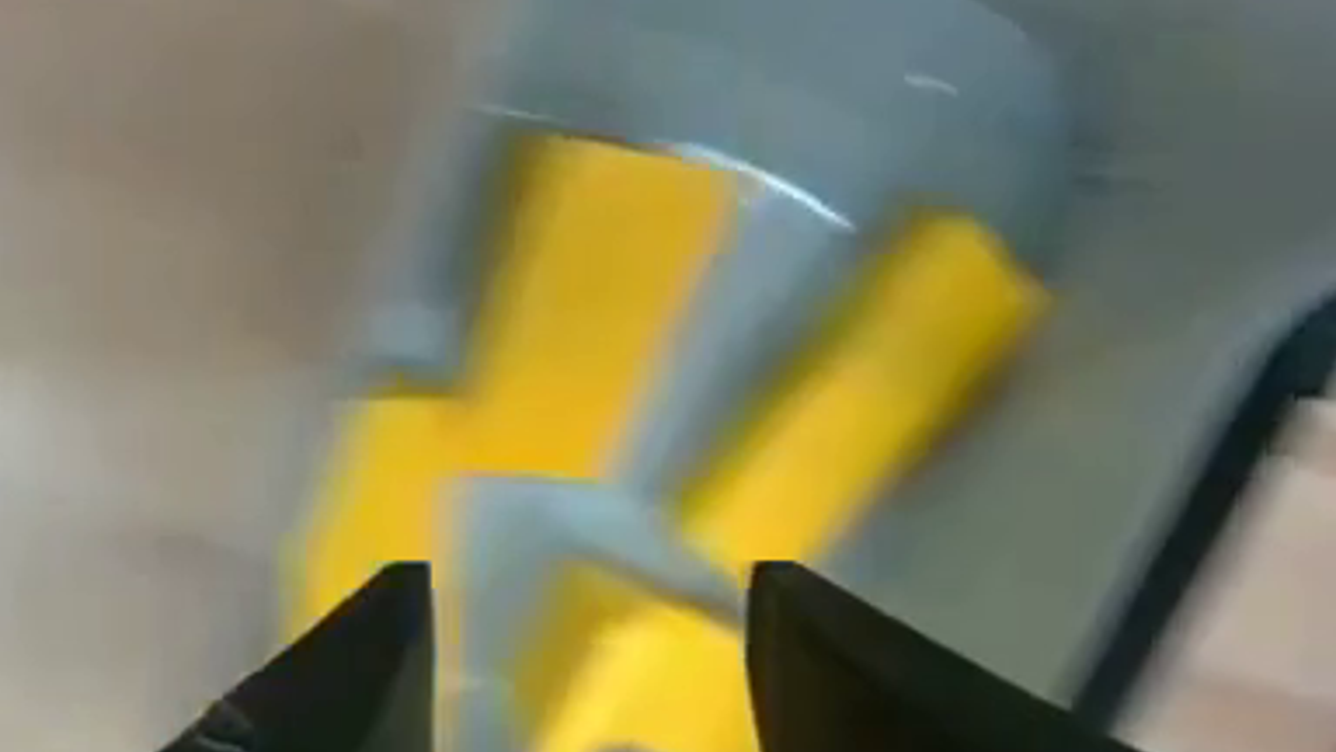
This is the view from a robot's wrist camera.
What does the yellow bar block at [621, 210] measure across (centimeters)? Answer in a sentence.
To fit around the yellow bar block at [621, 210], the fingers should spread 3.2 centimetres.
How long do you think the yellow bar block at [621, 210] is (centimeters)? Answer in a sentence.
In real life, the yellow bar block at [621, 210] is about 5.7 centimetres long.
I want to know how far the yellow bar block at [621, 210] is from the camera. In centimeters, please. Answer in a sentence.
The photo places the yellow bar block at [621, 210] at a depth of 18.5 centimetres.
